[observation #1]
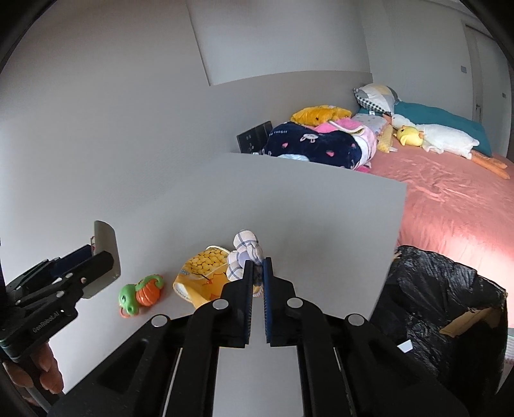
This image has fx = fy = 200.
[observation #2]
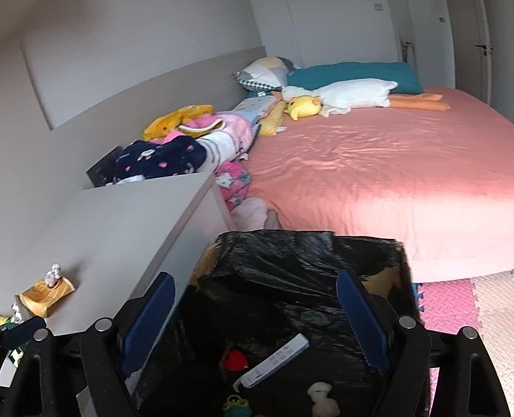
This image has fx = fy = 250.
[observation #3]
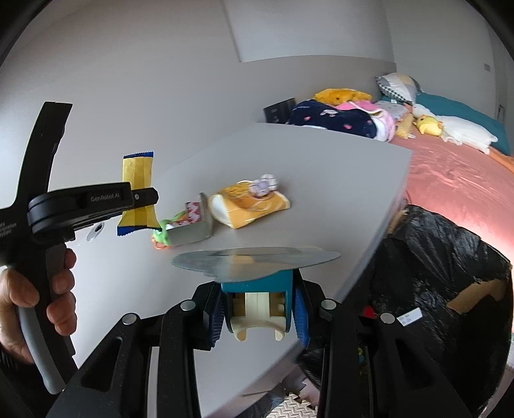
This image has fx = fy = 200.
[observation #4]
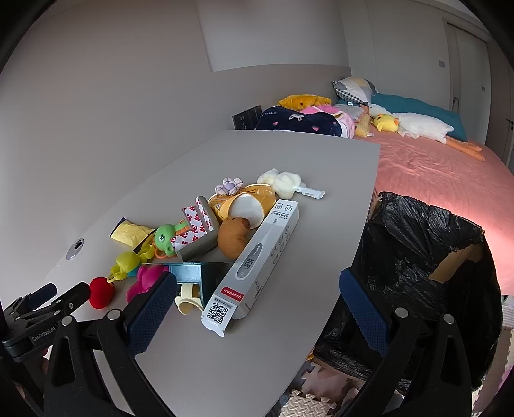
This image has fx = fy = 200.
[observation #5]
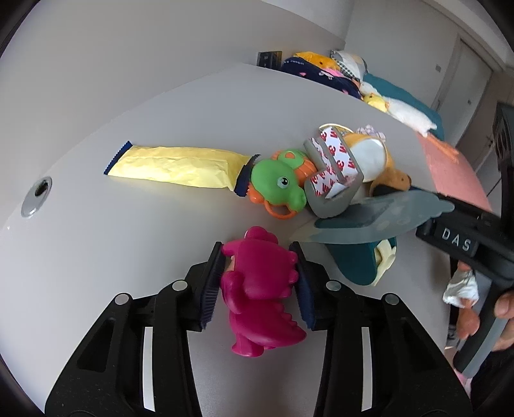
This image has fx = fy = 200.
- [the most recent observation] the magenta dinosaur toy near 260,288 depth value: 8.4 centimetres
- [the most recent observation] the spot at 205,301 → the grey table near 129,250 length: 8.3 centimetres
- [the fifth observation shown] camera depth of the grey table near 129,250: 11.6 centimetres
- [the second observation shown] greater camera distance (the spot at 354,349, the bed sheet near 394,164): the bed sheet near 394,164
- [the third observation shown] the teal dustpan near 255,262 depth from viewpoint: 9.3 centimetres
